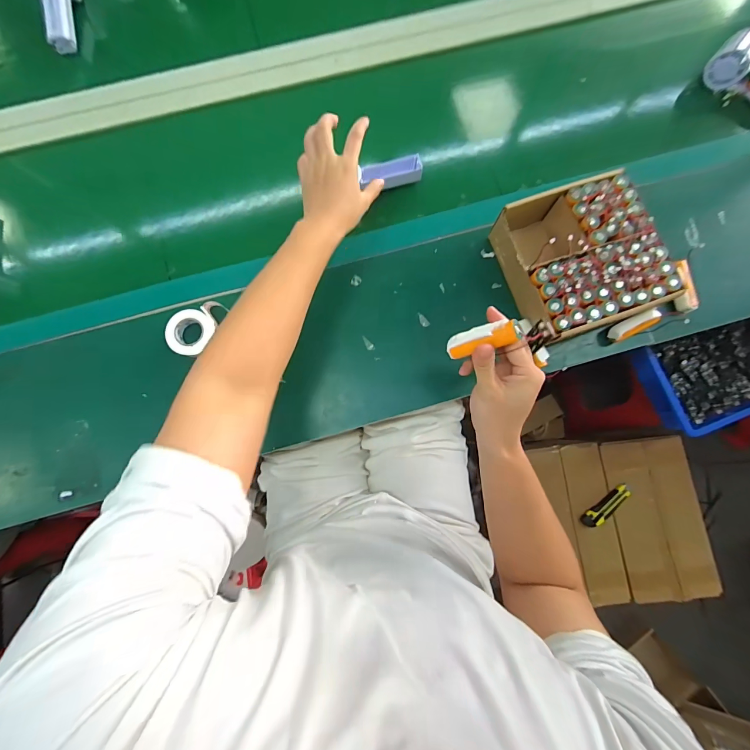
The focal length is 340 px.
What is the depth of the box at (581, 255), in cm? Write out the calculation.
Edge pixels: (519, 313), (679, 262)
True span parallel to the image plane ≈ 24.0 cm
Span in the image = √((679 − 519)² + (313 − 262)²) = 168 px
Depth = focal length × true span ÷ span in the image = 340 × 24.0 ÷ 168 = 48.6 cm
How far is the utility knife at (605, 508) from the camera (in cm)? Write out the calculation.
Edge pixels: (584, 526), (629, 489)
True span parallel to the image plane ≈ 14.5 cm
Span in the image = √((629 − 584)² + (526 − 489)²) = 58 px
Depth = focal length × true span ÷ span in the image = 340 × 14.5 ÷ 58 = 85.0 cm
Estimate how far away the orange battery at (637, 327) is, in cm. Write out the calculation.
Edge pixels: (606, 338), (662, 313)
True span parallel to the image plane ≈ 8.7 cm
Span in the image = √((662 − 606)² + (338 − 313)²) = 61 px
Depth = focal length × true span ÷ span in the image = 340 × 8.7 ÷ 61 = 48.5 cm
